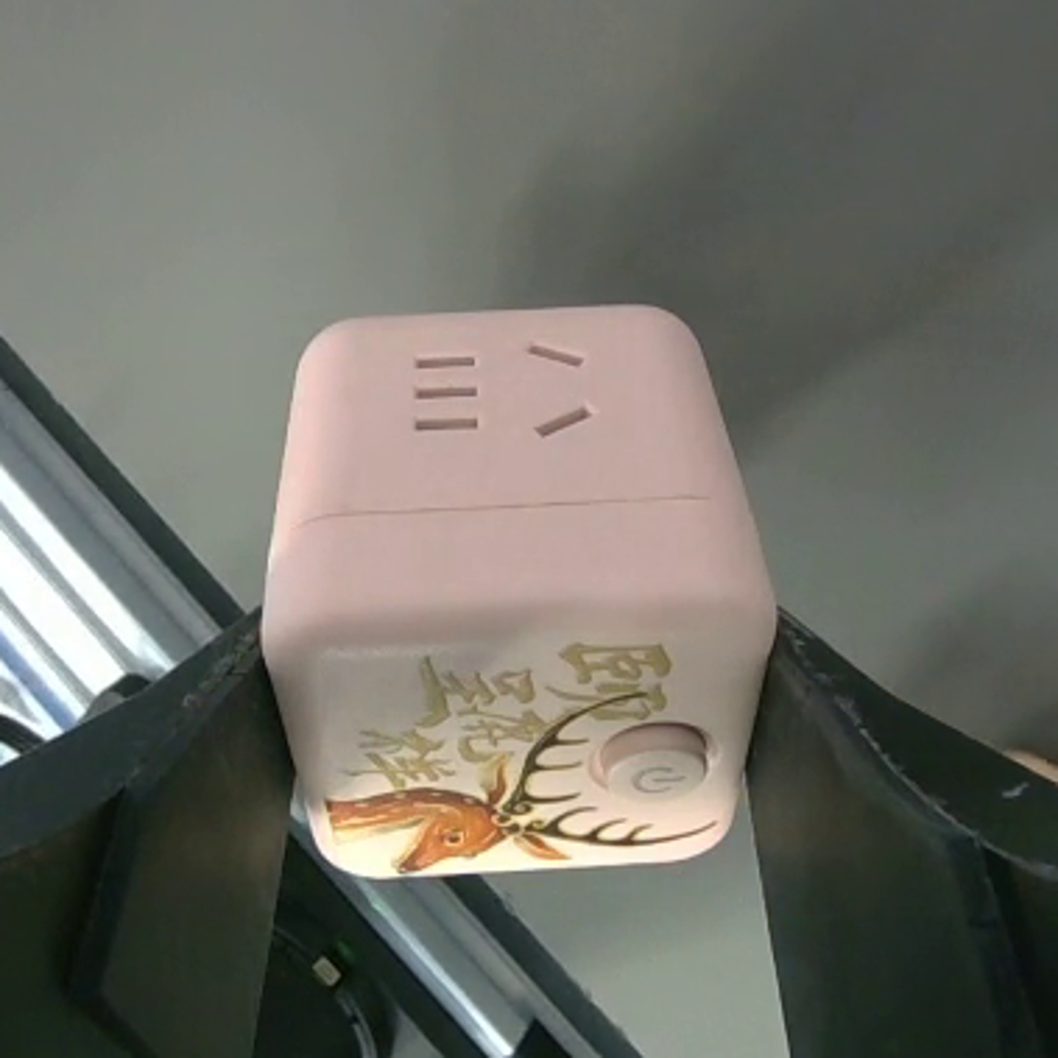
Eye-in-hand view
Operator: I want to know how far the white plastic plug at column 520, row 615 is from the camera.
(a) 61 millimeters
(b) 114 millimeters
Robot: b
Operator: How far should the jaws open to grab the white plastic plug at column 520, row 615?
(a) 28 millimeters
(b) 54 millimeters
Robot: b
